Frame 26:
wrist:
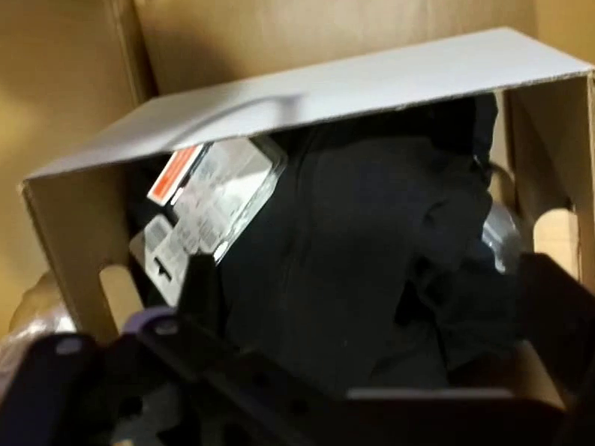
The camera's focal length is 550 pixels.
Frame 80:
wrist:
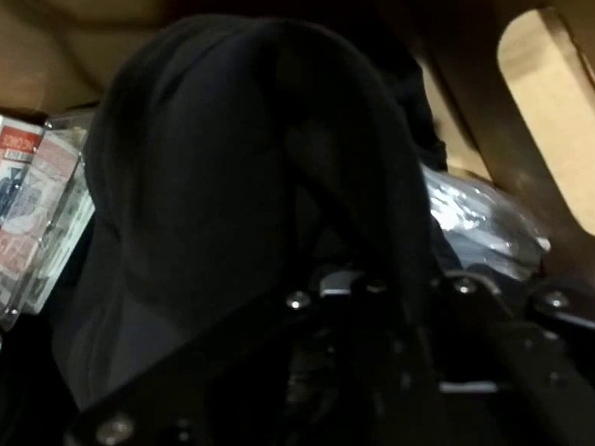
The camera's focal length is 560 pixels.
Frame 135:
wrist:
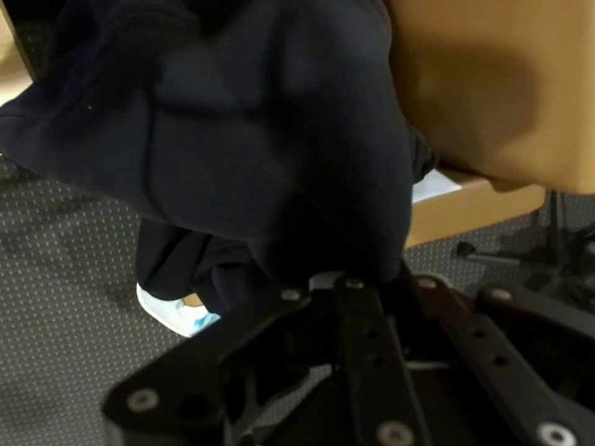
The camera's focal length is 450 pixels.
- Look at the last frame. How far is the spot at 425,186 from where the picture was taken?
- That's 79.6 centimeters.
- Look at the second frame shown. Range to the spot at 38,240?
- Maybe 30.0 centimeters.
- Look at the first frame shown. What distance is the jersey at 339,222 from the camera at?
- Maybe 42.7 centimeters.
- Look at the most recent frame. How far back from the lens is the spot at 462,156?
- Roughly 82.4 centimeters.
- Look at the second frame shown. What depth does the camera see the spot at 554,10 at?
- That's 22.6 centimeters.
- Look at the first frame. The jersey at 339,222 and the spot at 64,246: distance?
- Best guess: 21.8 centimeters.
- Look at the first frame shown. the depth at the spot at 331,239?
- Maybe 43.5 centimeters.
